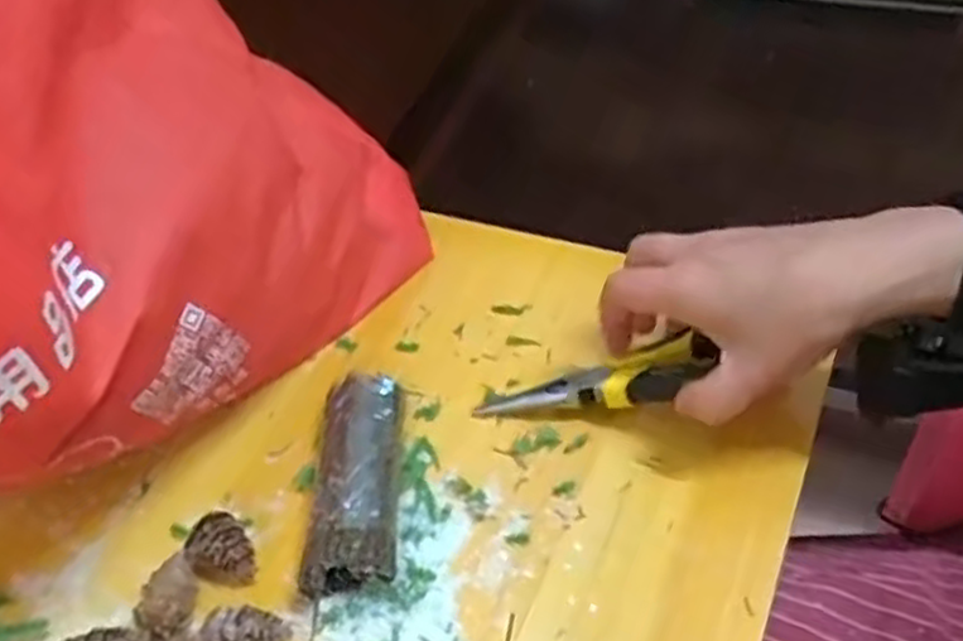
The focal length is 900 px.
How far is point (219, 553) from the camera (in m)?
0.39
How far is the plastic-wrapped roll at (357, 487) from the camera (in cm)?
41.3
